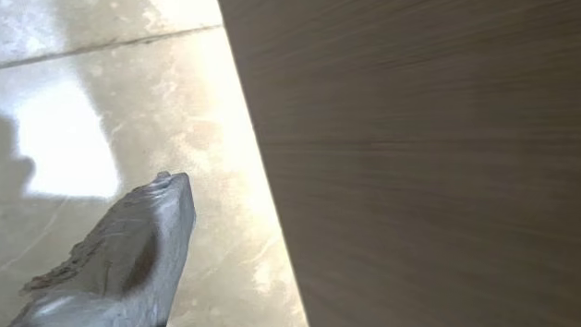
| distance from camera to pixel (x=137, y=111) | 59.4 cm. |
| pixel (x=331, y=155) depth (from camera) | 26.5 cm. |
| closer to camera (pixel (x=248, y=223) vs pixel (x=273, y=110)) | Pixel (x=273, y=110). |
